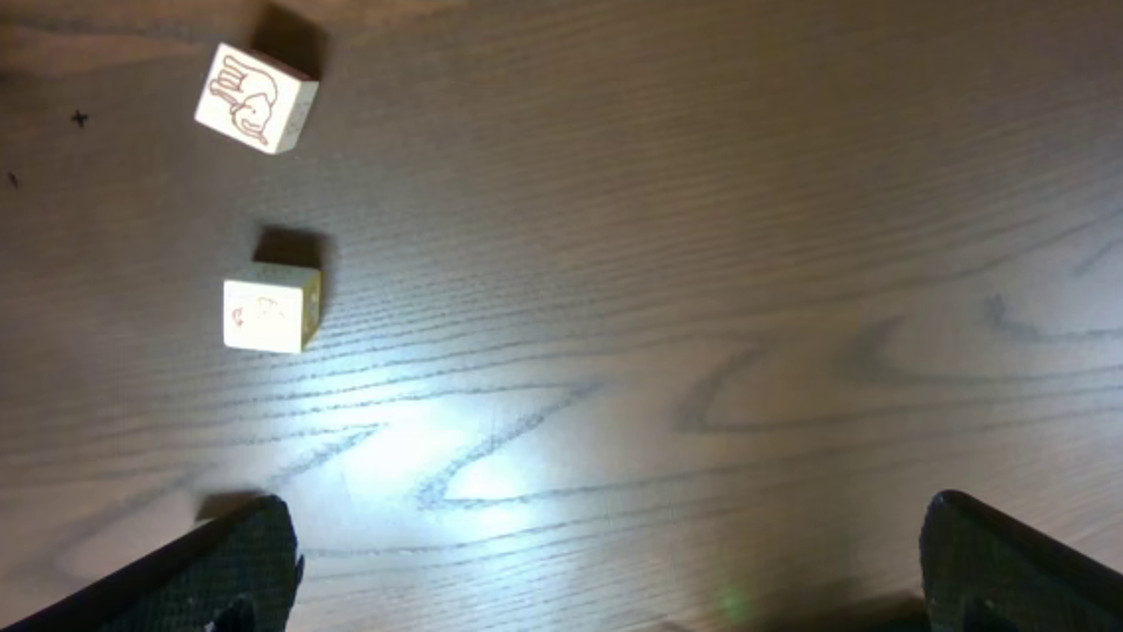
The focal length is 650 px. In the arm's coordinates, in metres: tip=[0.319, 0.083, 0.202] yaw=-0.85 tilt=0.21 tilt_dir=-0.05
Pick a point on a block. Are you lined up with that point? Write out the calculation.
Block: pixel (258, 94)
Where the gripper would land: (532, 257)
Offset right in the picture ≈ -0.101 m
Offset up in the picture ≈ 0.070 m
Picture right, in the arm's axes = (cos(yaw), sin(yaw)) = (cos(-0.85), sin(-0.85)) = (0.660, -0.751)
Picture up, in the arm's axes = (-sin(yaw), cos(yaw)) = (0.751, 0.660)
Move = offset right × picture right + offset up × picture up = -0.101 × (0.660, -0.751) + 0.070 × (0.751, 0.660) = (-0.014, 0.122) m
Target = tip + move = (0.319, 0.083) + (-0.014, 0.122) = (0.305, 0.205) m
Distance to move = √((-0.014)² + 0.122²) = 0.123 m
Lined up (within 0.02 m)? 0.123 ≥ 0.02, so no
